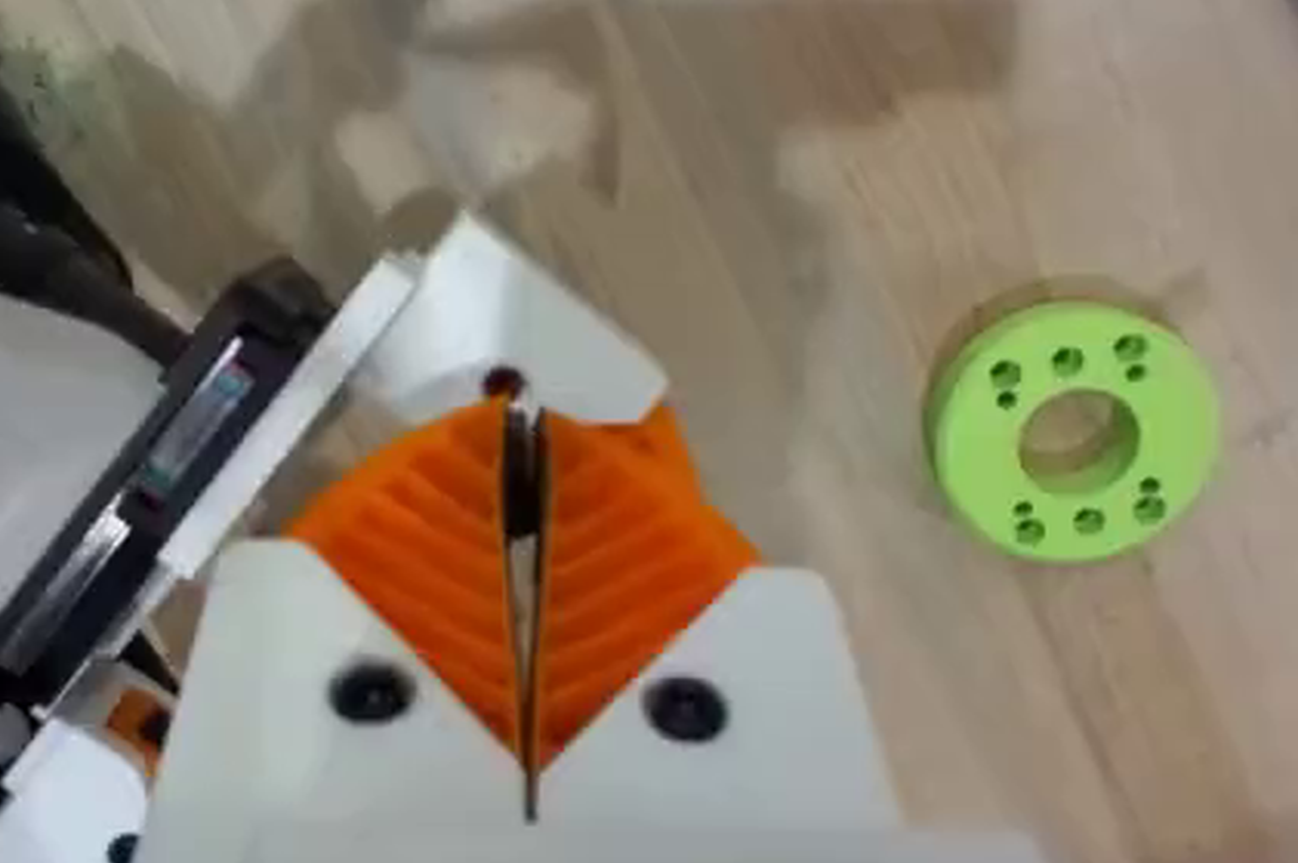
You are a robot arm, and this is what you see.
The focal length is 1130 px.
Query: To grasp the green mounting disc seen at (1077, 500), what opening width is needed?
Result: 8.9 centimetres
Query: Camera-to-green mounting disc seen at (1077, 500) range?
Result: 37.5 centimetres
